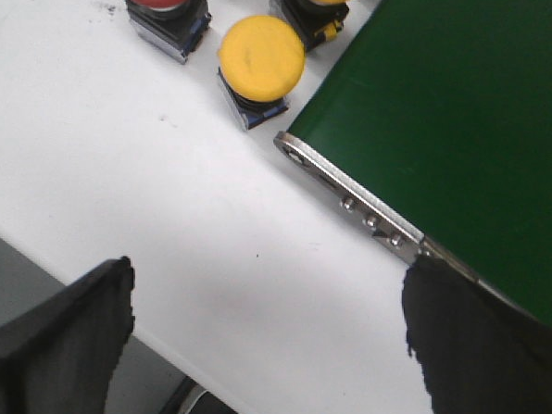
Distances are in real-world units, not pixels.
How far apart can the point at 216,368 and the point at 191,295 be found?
0.044 metres

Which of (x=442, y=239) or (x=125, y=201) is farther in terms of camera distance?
(x=125, y=201)

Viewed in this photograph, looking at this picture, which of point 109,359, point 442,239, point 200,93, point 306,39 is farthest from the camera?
point 200,93

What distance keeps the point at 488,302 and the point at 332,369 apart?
0.662ft

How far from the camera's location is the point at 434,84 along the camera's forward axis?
214 millimetres

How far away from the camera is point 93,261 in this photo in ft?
0.856

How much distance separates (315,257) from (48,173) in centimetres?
16.1

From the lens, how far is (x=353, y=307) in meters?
0.279

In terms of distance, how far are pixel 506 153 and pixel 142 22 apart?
0.193 meters

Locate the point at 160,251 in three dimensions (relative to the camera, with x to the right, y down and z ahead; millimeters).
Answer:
(-67, 26, 266)

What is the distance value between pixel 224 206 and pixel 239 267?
1.46 inches

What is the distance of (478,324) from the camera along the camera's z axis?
0.278 ft

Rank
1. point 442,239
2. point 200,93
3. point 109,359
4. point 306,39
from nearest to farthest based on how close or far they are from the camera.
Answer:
point 109,359 → point 442,239 → point 306,39 → point 200,93

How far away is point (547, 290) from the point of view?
21.8cm

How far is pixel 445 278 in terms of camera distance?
10.1 centimetres

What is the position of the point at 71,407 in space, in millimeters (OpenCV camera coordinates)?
(-36, 35, 83)

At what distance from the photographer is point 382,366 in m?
0.281

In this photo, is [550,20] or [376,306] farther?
[376,306]

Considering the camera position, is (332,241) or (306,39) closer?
(306,39)

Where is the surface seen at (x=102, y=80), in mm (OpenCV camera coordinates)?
(-101, -74, 263)

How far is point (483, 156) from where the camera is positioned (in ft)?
0.709

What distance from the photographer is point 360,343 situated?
0.279 m

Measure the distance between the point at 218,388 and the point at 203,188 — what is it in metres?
0.115
